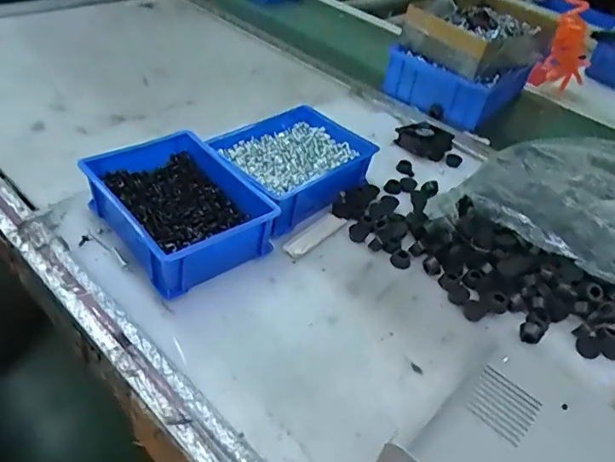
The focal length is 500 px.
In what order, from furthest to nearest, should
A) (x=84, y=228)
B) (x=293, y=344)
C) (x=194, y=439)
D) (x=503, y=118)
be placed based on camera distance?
(x=503, y=118) → (x=84, y=228) → (x=293, y=344) → (x=194, y=439)

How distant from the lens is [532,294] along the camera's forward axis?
56.1 centimetres

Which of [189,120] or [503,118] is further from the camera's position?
[503,118]

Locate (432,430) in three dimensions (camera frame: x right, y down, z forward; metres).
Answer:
(0.107, 0.171, 0.428)

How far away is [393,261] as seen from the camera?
59.9 centimetres

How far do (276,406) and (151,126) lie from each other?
512 mm

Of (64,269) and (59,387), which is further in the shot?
(59,387)

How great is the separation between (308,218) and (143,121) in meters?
0.302

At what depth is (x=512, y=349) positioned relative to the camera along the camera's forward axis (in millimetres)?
522

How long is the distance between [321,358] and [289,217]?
0.188 meters

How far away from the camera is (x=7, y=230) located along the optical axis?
0.544m

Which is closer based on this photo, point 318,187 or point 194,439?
point 194,439

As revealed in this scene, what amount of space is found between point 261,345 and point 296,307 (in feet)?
0.206

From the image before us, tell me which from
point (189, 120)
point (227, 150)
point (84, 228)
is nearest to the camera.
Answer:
point (84, 228)

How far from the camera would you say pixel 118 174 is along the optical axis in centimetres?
58.4

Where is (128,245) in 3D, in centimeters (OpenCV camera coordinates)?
(-19.4, 1.5, 54.2)

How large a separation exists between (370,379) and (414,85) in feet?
2.043

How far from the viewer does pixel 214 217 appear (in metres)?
0.587

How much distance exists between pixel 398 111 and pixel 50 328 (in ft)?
3.059

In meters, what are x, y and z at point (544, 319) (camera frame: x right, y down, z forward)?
(0.259, 0.096, 0.547)

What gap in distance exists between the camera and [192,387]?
0.440 metres

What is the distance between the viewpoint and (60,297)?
487 millimetres

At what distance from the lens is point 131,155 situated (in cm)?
58.5
